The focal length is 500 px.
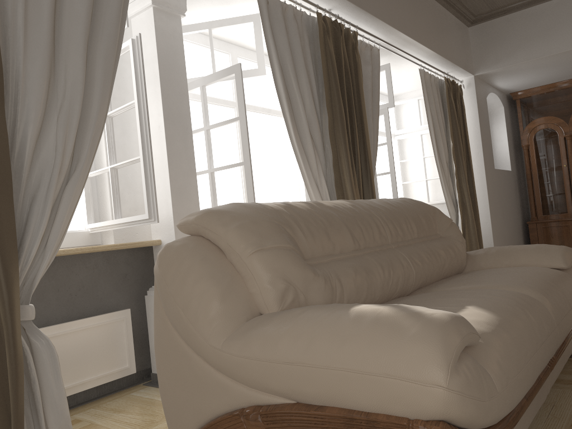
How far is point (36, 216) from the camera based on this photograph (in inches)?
69.2

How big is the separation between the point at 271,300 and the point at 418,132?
16.2 feet

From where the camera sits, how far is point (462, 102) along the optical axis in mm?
5487

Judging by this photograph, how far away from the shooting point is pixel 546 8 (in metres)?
5.16

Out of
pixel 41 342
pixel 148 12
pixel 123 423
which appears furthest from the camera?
pixel 148 12

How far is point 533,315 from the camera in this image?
5.41 feet

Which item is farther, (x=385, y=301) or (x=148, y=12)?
(x=148, y=12)

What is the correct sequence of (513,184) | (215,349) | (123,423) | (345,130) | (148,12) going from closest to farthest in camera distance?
(215,349), (123,423), (148,12), (345,130), (513,184)

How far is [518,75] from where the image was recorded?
5.81m

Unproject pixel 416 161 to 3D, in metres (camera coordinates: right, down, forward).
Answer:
(1.61, -0.65, 6.08)

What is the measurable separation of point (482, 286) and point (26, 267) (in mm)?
1718

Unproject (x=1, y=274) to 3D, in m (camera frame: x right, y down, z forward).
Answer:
(-0.91, 0.19, 1.58)

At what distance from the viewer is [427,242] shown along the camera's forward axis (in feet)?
8.09

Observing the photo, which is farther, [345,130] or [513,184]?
[513,184]

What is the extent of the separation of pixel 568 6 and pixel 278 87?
3.81 m

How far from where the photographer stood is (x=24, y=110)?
1.78 m

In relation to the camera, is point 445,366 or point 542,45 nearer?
point 445,366

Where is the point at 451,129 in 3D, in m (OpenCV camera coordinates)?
(1.72, -0.89, 5.16)

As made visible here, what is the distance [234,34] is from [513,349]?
10.3 feet

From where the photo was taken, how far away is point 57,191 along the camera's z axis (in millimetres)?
1834

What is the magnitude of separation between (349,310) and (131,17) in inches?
91.5

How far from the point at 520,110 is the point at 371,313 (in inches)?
253

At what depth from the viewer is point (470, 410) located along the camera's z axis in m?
1.04
